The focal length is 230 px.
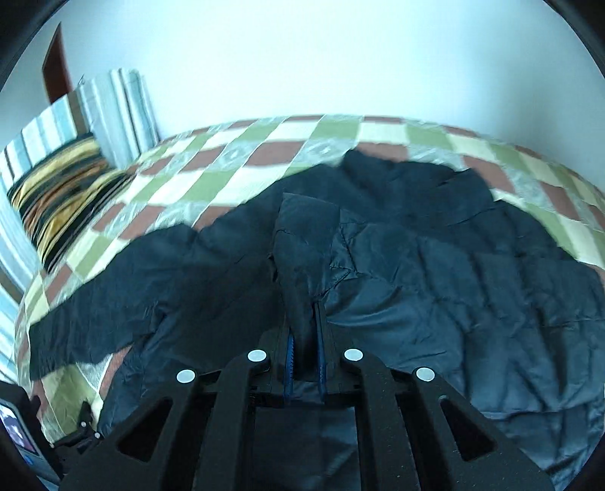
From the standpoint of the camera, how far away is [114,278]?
0.234 m

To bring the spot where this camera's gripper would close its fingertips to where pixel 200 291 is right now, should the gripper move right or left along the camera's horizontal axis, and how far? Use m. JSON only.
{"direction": "left", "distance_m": 0.098}

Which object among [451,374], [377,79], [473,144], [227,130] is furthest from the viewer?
[227,130]

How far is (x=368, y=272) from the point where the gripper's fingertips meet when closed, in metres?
0.066

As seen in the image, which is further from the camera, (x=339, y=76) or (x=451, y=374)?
(x=339, y=76)

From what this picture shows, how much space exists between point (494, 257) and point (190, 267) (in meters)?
0.307

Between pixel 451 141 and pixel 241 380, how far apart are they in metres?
0.513

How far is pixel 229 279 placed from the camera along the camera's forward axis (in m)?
0.203

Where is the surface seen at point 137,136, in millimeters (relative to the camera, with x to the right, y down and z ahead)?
(-711, -492, 699)

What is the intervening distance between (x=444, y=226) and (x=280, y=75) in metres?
0.591

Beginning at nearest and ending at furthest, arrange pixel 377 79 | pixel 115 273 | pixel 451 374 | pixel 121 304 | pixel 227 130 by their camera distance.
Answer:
pixel 451 374 → pixel 121 304 → pixel 115 273 → pixel 377 79 → pixel 227 130

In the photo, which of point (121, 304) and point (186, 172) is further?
point (186, 172)

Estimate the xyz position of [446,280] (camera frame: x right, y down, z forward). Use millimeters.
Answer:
(116, 22, 165)

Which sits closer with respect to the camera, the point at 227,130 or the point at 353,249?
the point at 353,249

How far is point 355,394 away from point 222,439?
41 mm

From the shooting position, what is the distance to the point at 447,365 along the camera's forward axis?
12.4cm

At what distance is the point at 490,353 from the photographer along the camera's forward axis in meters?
0.118

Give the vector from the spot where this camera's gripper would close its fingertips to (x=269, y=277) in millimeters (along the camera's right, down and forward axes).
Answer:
(-32, -16, 68)

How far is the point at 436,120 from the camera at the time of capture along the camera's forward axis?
1.458ft

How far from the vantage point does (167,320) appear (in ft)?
0.597

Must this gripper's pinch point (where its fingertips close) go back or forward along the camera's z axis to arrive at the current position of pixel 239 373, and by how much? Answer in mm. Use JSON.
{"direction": "back", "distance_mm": 65}

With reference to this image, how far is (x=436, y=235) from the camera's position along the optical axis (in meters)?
0.203

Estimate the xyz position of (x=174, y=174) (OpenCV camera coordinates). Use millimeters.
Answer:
(-313, -188, 467)

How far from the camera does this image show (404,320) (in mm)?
146

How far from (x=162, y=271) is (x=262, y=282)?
0.405ft

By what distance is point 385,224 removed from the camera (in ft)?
0.684

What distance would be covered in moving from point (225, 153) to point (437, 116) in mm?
523
